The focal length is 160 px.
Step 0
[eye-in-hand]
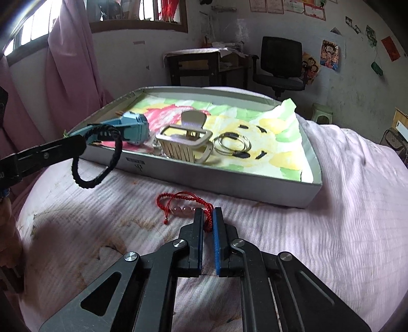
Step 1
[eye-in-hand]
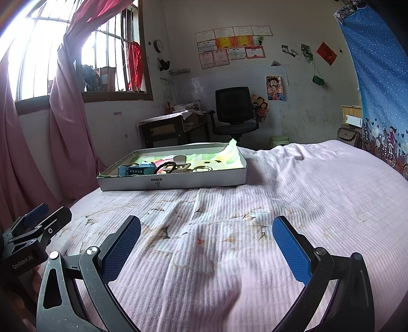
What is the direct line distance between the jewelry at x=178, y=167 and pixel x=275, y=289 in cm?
28.6 cm
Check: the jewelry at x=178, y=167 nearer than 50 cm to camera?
yes
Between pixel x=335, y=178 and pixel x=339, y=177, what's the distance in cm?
1.5 cm
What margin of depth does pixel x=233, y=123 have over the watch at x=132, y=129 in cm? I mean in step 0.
8.5 cm
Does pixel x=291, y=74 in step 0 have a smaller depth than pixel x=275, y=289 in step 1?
no
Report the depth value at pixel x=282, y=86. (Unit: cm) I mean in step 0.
112.1 cm
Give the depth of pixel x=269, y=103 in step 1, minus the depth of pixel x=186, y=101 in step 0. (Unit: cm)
159.3 cm
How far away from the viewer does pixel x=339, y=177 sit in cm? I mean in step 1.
26.8 cm
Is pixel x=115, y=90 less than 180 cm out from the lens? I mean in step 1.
yes
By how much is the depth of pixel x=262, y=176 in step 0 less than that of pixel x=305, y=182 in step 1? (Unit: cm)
17.6 cm
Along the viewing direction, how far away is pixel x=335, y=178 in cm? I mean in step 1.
27.0 cm
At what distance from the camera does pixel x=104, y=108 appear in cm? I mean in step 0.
24.5 cm
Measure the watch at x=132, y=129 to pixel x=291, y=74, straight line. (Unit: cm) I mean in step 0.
175.4 cm
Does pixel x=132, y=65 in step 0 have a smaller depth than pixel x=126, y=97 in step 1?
yes
